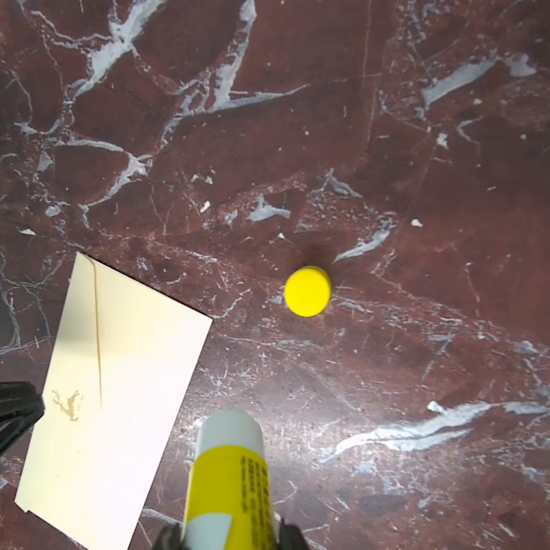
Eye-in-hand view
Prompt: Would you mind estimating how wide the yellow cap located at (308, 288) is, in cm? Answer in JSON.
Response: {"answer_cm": 2.4}

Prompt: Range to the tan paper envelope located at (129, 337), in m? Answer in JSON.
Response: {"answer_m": 0.269}

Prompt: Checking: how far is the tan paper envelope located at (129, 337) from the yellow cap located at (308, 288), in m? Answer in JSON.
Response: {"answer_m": 0.134}

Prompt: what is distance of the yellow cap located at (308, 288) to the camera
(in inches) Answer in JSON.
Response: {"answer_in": 8.0}

